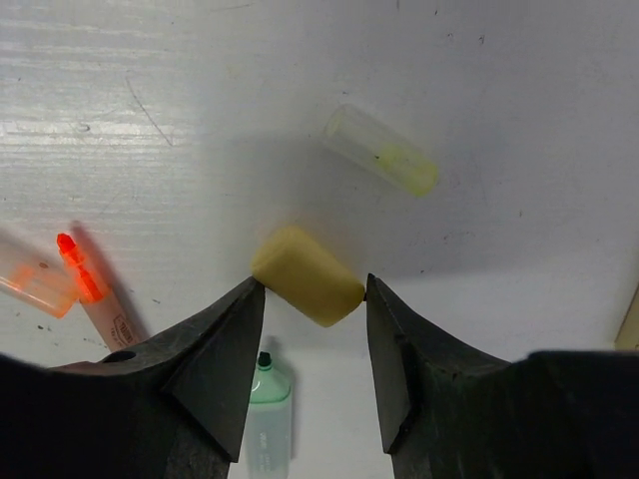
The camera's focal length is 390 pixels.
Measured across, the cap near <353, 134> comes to 0.6 inches.
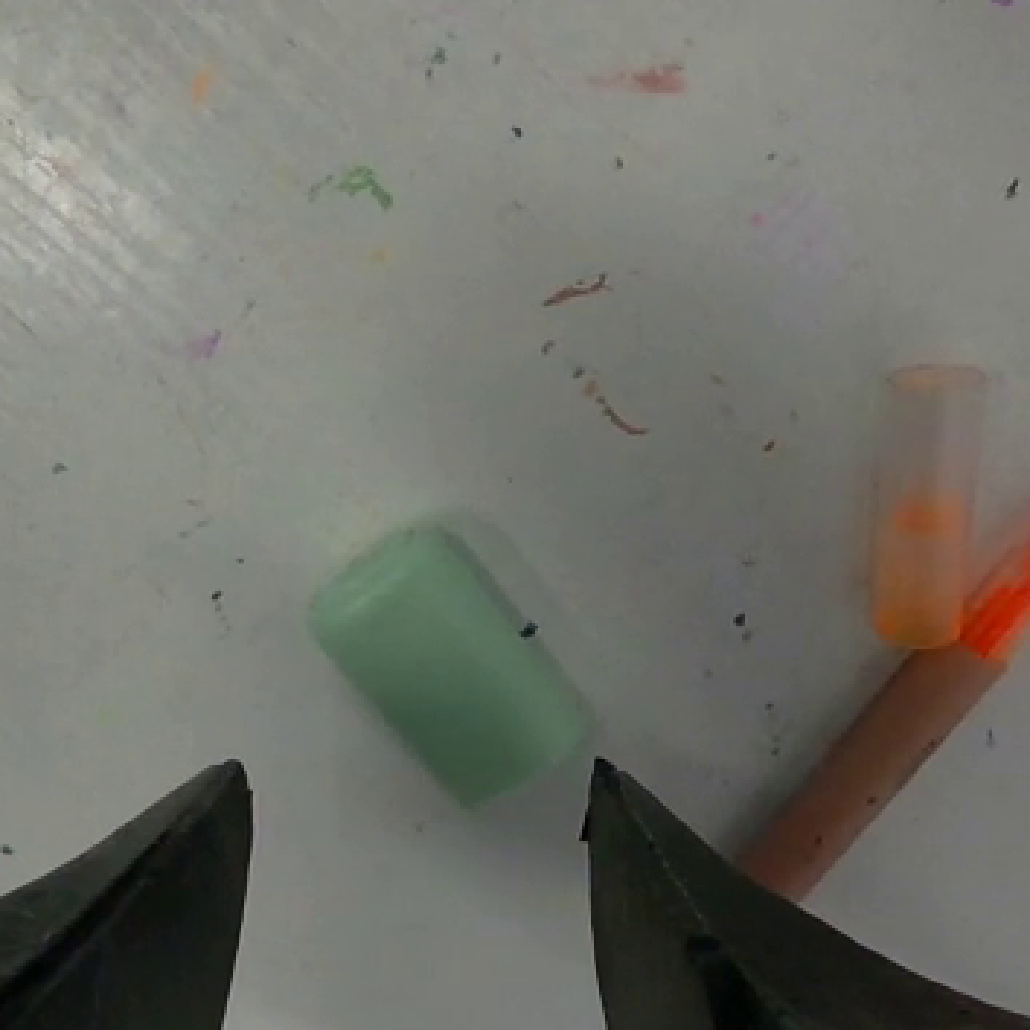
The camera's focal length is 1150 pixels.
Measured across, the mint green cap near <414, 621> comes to 1.0 inches.
